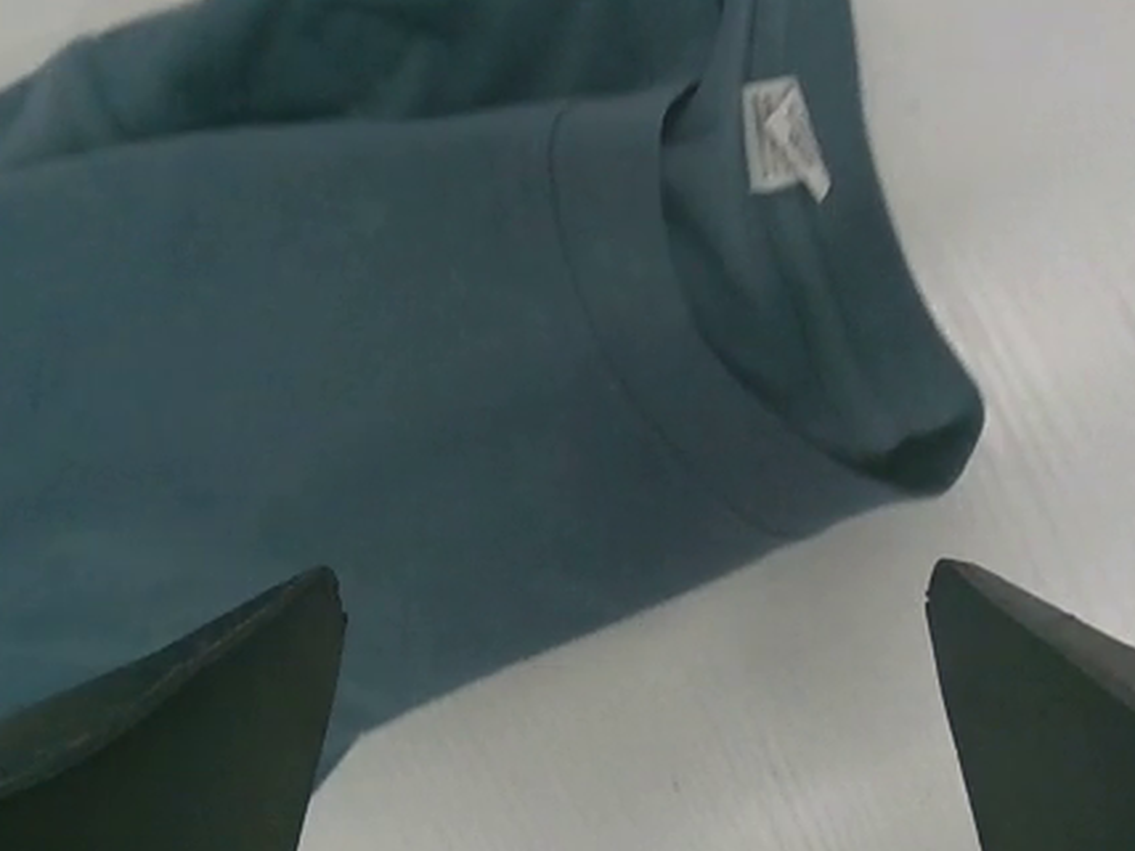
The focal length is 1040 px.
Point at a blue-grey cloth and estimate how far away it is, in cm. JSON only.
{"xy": [377, 266], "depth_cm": 25.3}
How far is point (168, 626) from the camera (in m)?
0.287
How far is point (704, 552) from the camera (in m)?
0.281
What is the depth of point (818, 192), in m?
0.258
